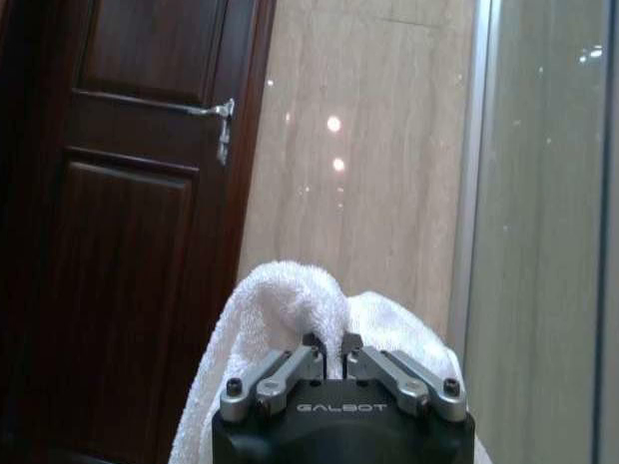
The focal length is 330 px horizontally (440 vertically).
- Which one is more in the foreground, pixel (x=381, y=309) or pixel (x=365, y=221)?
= pixel (x=381, y=309)
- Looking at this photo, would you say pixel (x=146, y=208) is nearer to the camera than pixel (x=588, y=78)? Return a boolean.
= false
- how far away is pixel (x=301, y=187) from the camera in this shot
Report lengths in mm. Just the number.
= 781
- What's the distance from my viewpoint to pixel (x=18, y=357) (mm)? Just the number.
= 904
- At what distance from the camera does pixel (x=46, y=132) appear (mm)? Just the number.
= 974
